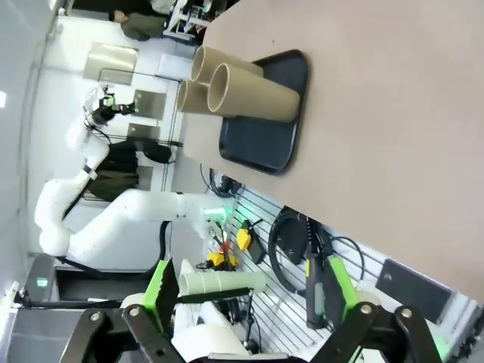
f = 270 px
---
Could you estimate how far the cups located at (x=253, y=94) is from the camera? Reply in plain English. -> 17.3 inches.
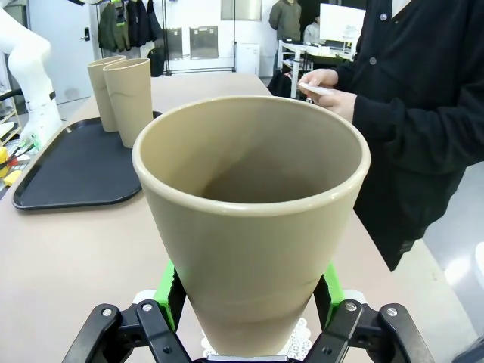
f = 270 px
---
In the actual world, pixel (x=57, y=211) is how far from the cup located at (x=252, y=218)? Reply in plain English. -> Looks like 15.8 inches.
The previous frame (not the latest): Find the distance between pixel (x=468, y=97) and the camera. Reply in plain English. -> About 8.9 inches from the camera.
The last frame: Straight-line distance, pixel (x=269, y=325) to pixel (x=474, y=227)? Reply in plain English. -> About 91.9 inches.
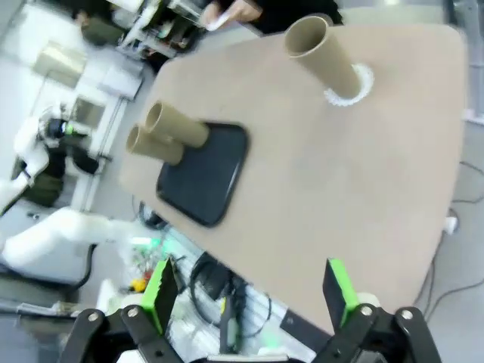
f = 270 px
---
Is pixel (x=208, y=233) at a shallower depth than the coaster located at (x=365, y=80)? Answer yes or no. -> no
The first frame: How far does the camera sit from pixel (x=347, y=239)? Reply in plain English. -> 21.9 inches from the camera.
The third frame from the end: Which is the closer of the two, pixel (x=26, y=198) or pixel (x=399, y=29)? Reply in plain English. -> Pixel (x=399, y=29), by the look of it.
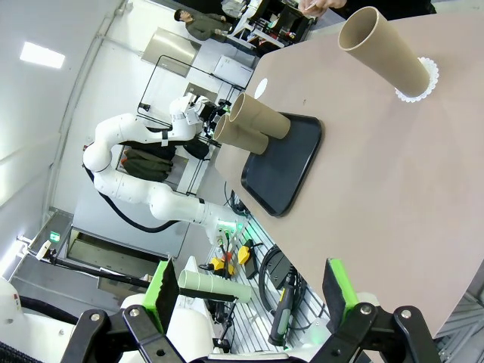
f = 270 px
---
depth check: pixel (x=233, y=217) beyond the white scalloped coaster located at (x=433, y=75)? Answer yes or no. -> yes
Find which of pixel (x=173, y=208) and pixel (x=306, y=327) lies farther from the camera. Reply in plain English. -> pixel (x=173, y=208)
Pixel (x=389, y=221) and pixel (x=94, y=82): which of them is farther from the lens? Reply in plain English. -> The farther one is pixel (x=94, y=82).
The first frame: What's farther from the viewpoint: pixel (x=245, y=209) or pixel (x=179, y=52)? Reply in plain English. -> The farther one is pixel (x=179, y=52).
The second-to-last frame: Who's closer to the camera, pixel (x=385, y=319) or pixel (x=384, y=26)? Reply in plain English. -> That would be pixel (x=385, y=319).
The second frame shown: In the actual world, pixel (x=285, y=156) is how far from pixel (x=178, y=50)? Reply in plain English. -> It's about 168.0 inches.
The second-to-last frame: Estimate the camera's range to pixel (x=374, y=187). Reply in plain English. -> I'd say 15.9 inches.
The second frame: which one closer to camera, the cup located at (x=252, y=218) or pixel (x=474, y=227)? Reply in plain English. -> the cup located at (x=252, y=218)
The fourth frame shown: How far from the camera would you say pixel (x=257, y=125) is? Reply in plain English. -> About 28.5 inches from the camera.
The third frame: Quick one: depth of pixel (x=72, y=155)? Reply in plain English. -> Close to 138.3 inches.
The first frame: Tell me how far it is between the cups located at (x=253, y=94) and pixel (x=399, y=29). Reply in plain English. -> Straight line: 10.3 inches.
